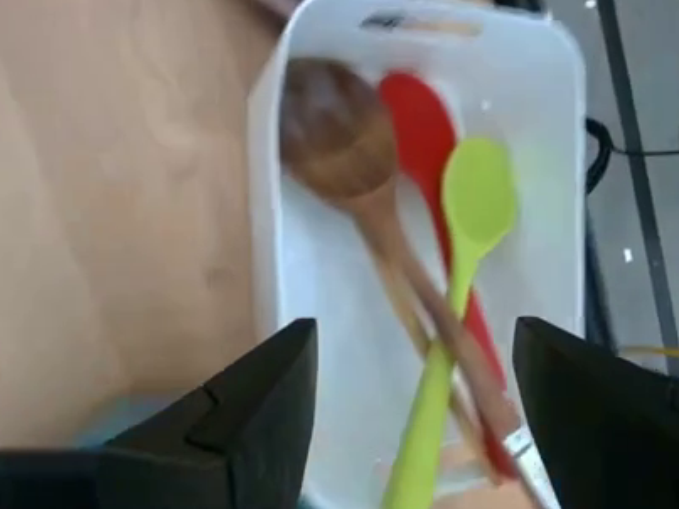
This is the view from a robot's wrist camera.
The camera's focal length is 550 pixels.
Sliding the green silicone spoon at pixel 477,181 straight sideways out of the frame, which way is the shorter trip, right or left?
right
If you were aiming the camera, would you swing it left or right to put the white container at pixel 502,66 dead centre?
right
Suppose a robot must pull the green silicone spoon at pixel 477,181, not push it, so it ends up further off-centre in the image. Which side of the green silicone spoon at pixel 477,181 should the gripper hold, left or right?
right
